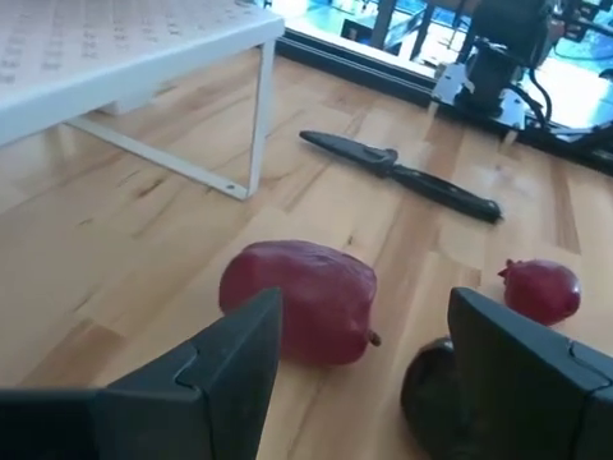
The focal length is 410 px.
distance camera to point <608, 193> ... 46.0cm.
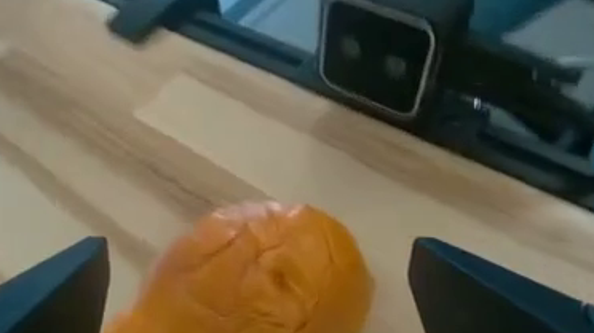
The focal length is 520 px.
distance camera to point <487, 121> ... 20.3cm.
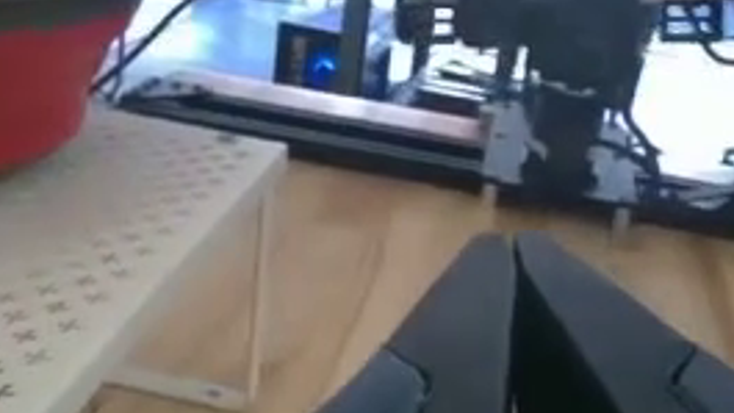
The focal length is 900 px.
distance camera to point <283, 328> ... 52.5cm.
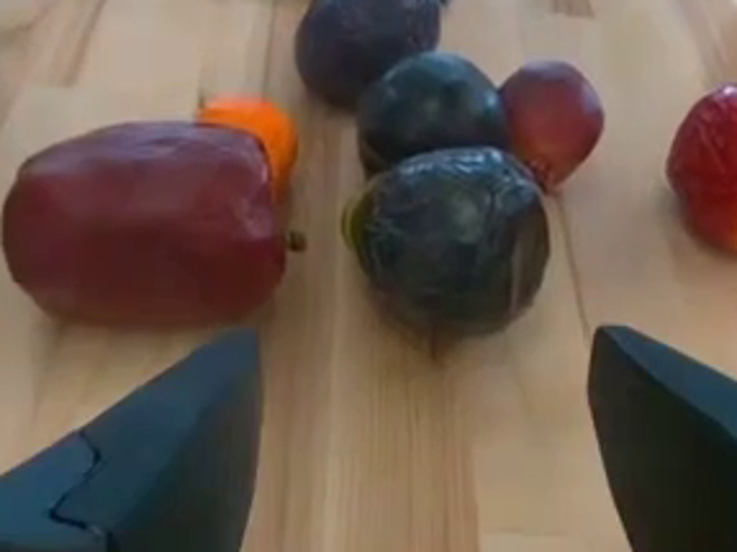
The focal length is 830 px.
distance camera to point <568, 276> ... 30.9cm.
